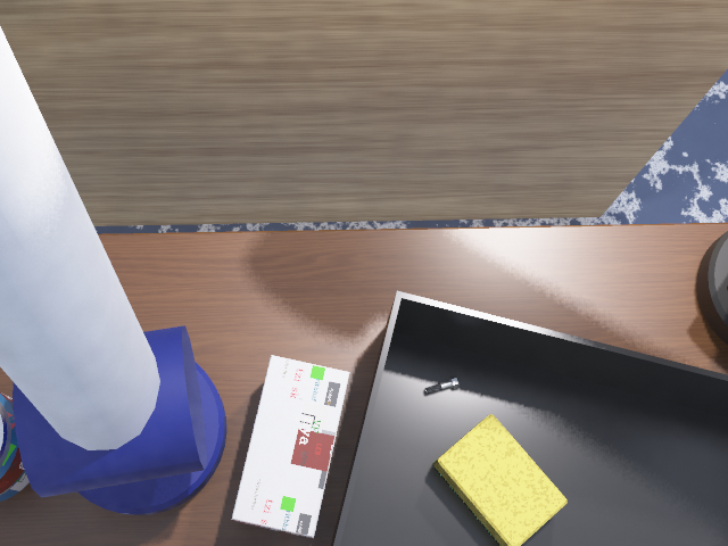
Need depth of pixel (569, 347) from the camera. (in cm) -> 77.2 cm
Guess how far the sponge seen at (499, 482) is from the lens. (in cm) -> 79.8 cm
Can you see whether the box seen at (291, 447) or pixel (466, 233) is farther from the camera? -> pixel (466, 233)
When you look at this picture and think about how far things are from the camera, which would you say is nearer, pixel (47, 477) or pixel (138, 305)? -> pixel (47, 477)
